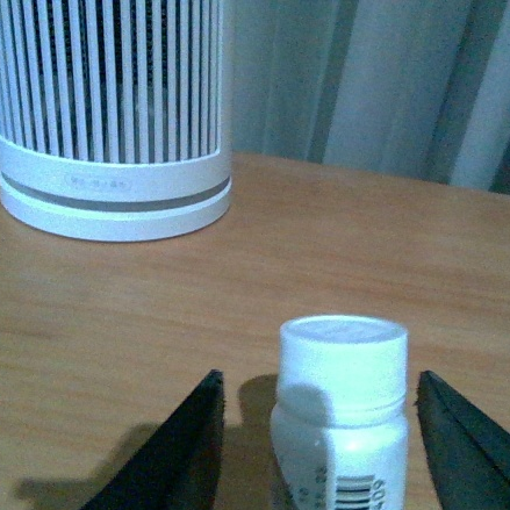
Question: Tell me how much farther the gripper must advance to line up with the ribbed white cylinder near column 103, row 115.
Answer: Roughly 137 mm.

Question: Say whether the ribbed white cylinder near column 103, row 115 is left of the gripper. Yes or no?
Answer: Yes.

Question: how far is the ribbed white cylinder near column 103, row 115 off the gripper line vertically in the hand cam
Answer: 33 mm up.

